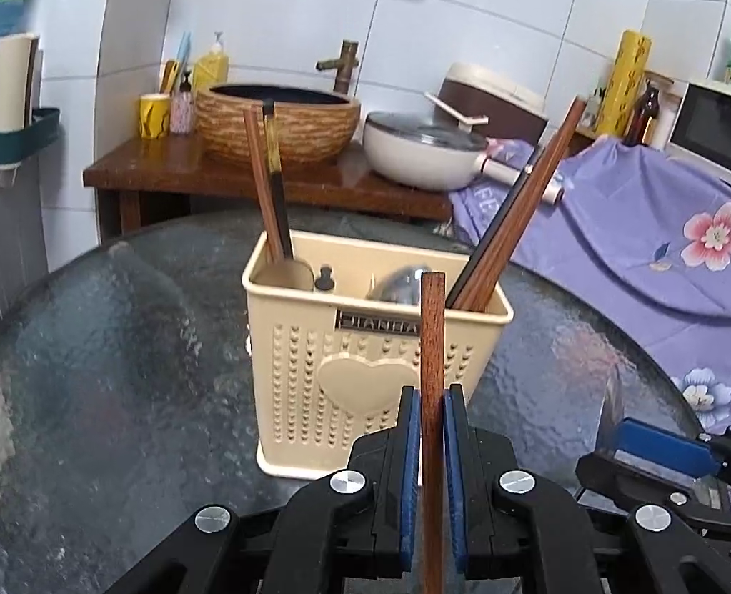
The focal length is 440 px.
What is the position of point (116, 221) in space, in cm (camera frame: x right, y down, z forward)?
(-62.4, -17.8, 95.3)

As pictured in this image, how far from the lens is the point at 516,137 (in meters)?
1.048

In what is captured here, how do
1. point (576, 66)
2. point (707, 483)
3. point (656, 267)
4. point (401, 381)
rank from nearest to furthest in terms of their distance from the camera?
point (401, 381) < point (707, 483) < point (656, 267) < point (576, 66)

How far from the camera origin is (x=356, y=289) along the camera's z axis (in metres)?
0.288

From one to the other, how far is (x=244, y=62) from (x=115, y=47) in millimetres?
422

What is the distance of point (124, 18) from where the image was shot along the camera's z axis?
732 millimetres

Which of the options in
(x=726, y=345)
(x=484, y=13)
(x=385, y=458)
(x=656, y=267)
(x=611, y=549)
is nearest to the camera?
(x=611, y=549)

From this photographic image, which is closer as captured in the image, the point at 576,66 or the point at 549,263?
the point at 549,263

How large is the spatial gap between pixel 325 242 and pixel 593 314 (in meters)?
0.474

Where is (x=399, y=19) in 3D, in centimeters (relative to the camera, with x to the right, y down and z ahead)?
(6.8, -78.6, 106.8)

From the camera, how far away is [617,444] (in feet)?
0.592

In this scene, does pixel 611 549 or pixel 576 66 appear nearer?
pixel 611 549

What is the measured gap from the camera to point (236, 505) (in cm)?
26.7

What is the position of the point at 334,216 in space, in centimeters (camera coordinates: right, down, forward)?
(-5.2, -13.1, 71.9)

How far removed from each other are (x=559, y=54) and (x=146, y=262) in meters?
1.314

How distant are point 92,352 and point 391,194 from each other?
66.7 centimetres

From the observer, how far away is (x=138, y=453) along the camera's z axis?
11.15 inches

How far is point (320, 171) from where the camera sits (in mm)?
915

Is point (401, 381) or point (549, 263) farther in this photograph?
point (549, 263)

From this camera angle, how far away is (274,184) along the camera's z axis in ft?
0.819

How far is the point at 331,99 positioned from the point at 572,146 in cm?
80.1

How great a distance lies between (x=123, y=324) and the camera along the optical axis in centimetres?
40.2

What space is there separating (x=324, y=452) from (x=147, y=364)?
0.639 ft
